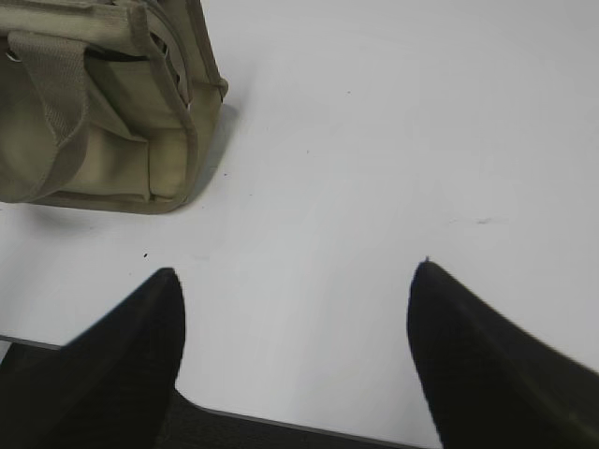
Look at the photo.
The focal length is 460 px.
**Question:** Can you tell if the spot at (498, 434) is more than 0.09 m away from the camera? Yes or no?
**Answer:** No.

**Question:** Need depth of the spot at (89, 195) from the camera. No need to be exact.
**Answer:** Around 0.39 m.

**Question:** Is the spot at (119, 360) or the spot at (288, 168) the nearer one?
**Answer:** The spot at (119, 360).

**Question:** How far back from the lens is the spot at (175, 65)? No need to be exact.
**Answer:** Around 0.31 m.

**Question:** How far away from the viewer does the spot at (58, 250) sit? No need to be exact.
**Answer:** Around 0.37 m.

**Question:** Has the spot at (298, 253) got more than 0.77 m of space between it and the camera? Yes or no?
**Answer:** No.

